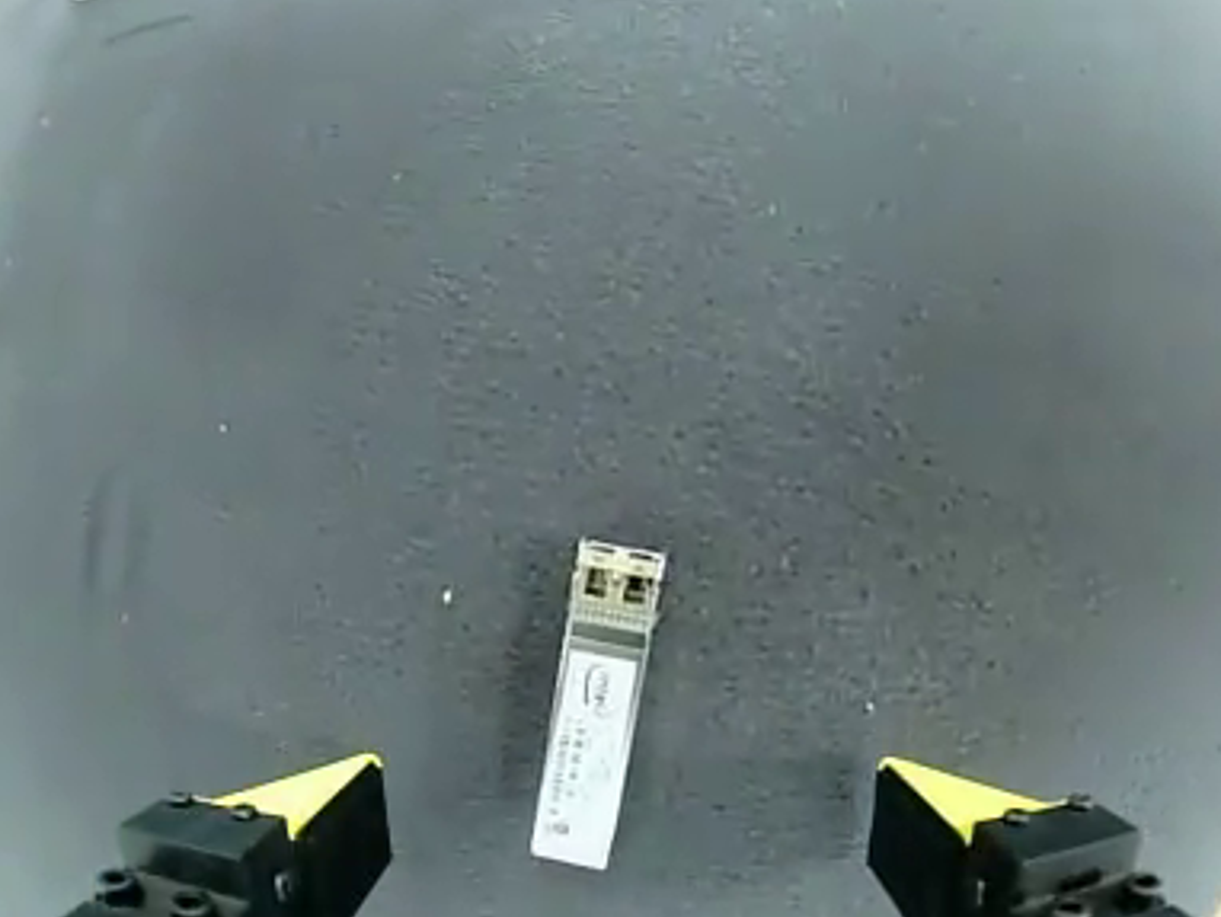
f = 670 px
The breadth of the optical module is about 14 mm.
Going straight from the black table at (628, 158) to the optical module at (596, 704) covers 98 mm.
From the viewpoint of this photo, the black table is 114 mm away.
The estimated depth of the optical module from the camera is 104 mm.
